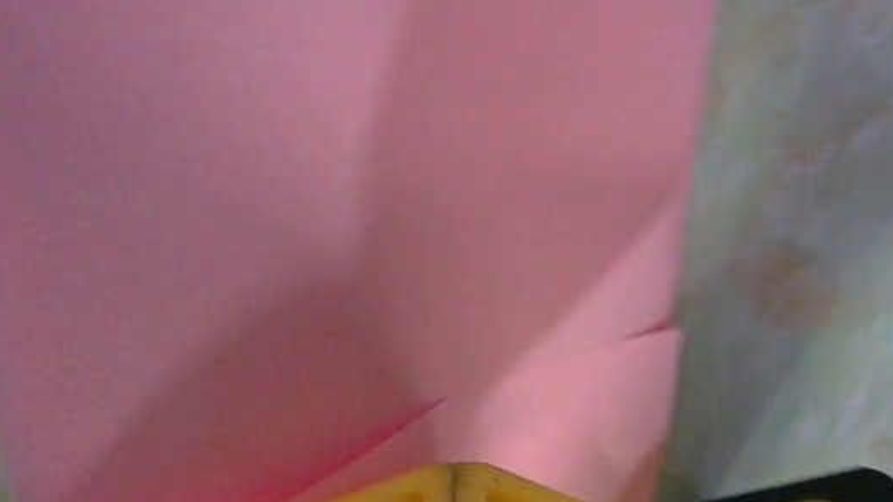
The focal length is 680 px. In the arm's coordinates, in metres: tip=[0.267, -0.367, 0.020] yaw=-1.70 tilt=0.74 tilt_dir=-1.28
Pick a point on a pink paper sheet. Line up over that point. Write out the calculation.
Pink paper sheet: pixel (300, 129)
Where the gripper would land: (437, 443)
Error right in the picture ≈ -0.020 m
Error up in the picture ≈ 0.046 m
Picture right, in the arm's axes = (cos(yaw), sin(yaw)) = (cos(-1.70), sin(-1.70)) = (-0.129, -0.992)
Picture up, in the arm's axes = (-sin(yaw), cos(yaw)) = (0.992, -0.129)
Move = error right · picture right + error up · picture up = -0.020 · (-0.129, -0.992) + 0.046 · (0.992, -0.129) = (0.048, 0.014) m
Goal = tip + move = (0.267, -0.367) + (0.048, 0.014) = (0.315, -0.353) m
Distance to move = √(0.048² + 0.014²) = 0.050 m
Lined up already (within 0.02 m)? 0.050 ≥ 0.02, so no
